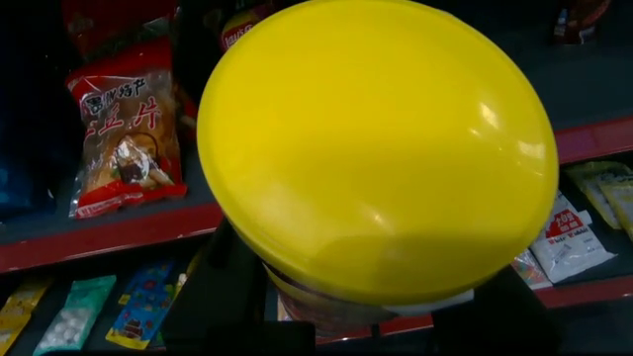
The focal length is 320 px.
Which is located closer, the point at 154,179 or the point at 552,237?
the point at 154,179

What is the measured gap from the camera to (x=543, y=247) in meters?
0.650

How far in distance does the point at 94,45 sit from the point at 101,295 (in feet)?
2.025

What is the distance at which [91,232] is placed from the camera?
428 millimetres

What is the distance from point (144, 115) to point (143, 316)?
0.532 m

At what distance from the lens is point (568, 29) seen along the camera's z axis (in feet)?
1.594

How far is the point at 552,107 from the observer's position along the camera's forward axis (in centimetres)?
40.3

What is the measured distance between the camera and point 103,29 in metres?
0.513

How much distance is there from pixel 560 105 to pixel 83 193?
641 mm

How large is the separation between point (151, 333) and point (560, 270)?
34.24 inches

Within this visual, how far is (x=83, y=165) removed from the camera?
0.449 m

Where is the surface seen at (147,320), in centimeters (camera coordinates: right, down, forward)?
(-39.5, 31.7, 73.4)

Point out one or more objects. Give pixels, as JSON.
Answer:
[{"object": "held can", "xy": [376, 148]}]

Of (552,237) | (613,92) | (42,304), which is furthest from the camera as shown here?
(42,304)

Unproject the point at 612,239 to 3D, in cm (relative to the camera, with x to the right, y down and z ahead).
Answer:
(60.2, 11.7, 66.2)

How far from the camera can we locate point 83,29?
511 mm

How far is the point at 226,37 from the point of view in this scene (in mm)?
485

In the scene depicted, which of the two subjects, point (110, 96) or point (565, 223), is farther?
point (565, 223)
